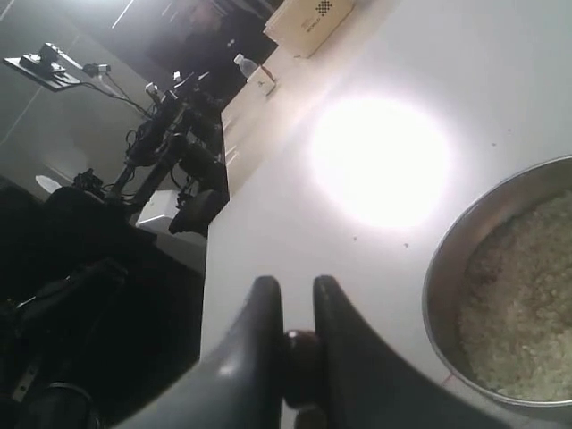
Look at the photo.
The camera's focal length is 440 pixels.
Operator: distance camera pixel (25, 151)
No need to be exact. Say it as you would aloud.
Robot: Three hundred forty-three centimetres
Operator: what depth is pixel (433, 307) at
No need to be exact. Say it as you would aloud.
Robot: Twenty-seven centimetres
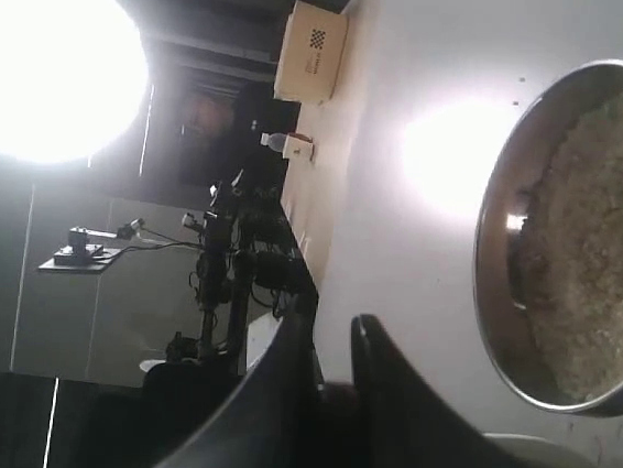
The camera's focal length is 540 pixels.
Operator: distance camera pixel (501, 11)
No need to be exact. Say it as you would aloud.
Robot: Forty-nine centimetres
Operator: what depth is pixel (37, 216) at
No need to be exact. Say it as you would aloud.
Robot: Three hundred sixty-four centimetres
